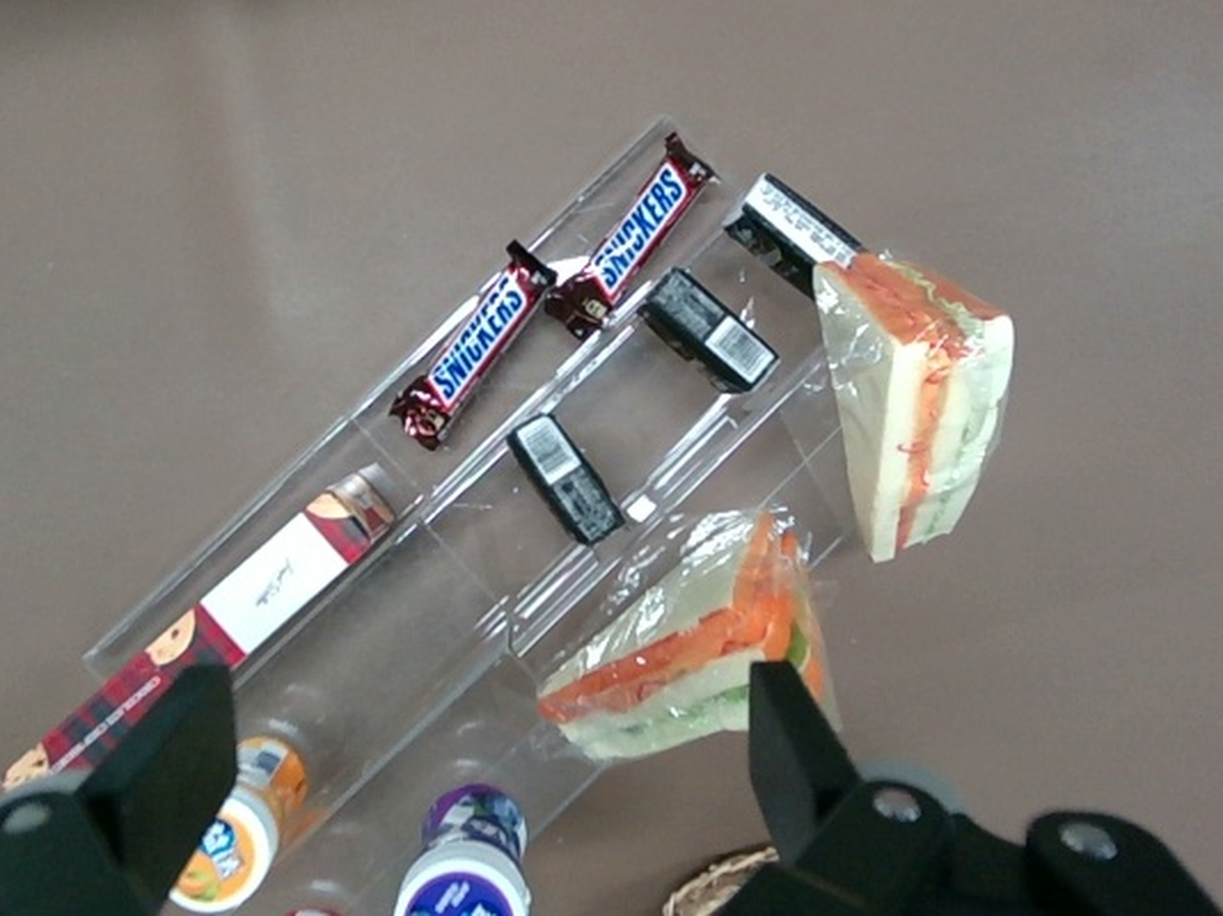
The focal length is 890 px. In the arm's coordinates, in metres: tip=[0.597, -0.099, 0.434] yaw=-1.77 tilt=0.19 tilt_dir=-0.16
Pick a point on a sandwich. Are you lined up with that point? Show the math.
Sandwich: pixel (912, 401)
Spot straight below the gripper: (546, 510)
Error right in the image: about 0.154 m
Error up in the image: about 0.050 m
Image right, in the arm's axes = (cos(yaw), sin(yaw)) = (cos(-1.77), sin(-1.77)) = (-0.198, -0.980)
Image up, in the arm's axes = (-sin(yaw), cos(yaw)) = (0.980, -0.198)
Move = error right * image right + error up * image up = 0.154 * (-0.198, -0.980) + 0.050 * (0.980, -0.198) = (0.019, -0.161) m
Target = tip + move = (0.597, -0.099) + (0.019, -0.161) = (0.616, -0.260) m
Length of the move = sqrt(0.019^2 + (-0.161)^2) = 0.162 m
Lined up (within 0.02 m)? 0.162 >= 0.02, so no
